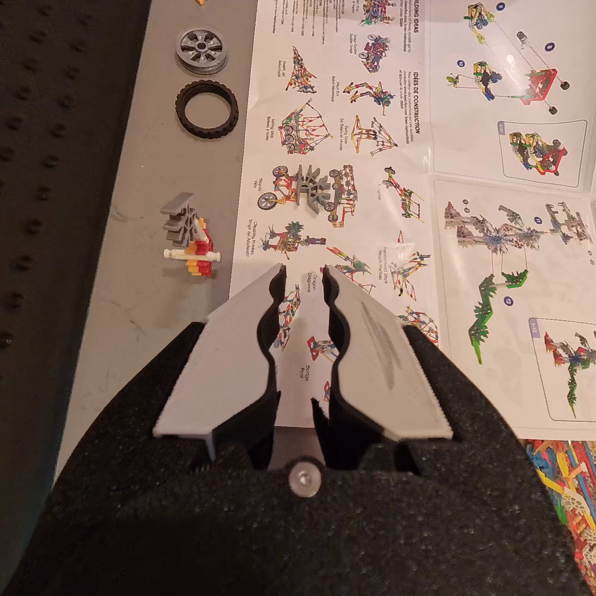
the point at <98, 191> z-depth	188 millimeters
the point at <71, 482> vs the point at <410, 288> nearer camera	the point at <71, 482>
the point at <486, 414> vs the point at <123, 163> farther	the point at <123, 163>
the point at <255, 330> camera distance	92 millimeters
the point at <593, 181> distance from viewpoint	228 millimeters
